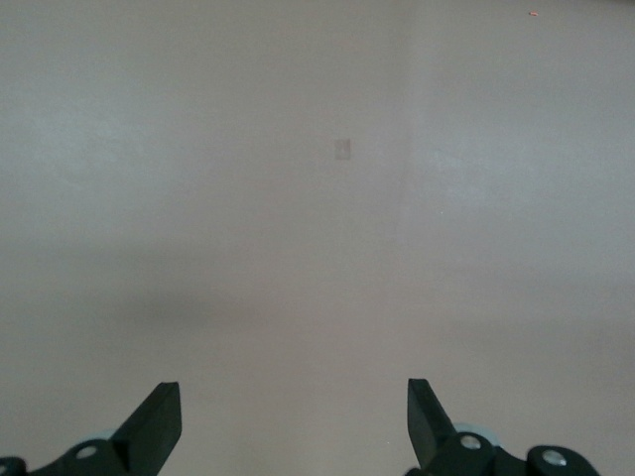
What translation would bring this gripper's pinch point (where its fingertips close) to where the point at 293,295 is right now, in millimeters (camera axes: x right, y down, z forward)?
(-31, 18, 424)

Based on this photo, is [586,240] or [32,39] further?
[586,240]

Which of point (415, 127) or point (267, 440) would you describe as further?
point (267, 440)

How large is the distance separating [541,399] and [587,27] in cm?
57.2

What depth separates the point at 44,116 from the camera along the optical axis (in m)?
0.54

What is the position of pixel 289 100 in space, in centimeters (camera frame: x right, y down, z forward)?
(-4.5, -20.3, 54.8)

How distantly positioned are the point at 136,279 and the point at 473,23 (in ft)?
2.03

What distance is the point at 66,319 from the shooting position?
0.58 m

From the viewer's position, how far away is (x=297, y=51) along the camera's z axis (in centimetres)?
54.0

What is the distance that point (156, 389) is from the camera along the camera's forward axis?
15.4 cm

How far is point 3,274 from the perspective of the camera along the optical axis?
0.57 meters

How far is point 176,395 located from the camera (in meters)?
0.15

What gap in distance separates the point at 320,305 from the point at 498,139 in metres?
0.36

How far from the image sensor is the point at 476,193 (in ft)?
1.89

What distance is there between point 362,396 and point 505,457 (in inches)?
21.43

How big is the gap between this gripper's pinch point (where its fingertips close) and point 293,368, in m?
0.46

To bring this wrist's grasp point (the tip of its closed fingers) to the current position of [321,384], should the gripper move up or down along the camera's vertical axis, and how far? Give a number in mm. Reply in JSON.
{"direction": "down", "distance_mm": 164}

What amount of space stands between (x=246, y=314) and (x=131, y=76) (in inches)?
14.99

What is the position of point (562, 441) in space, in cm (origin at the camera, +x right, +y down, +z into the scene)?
(40.4, 33.4, 63.8)

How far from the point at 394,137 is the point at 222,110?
250 millimetres

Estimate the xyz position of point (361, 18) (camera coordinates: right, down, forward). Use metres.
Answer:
(0.058, -0.315, 0.536)

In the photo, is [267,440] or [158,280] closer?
[158,280]

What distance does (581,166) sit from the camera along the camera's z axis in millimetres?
575

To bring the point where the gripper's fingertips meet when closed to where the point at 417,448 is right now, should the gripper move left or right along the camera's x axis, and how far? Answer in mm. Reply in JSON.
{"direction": "right", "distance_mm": 44}

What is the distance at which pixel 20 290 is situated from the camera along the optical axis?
57.3cm
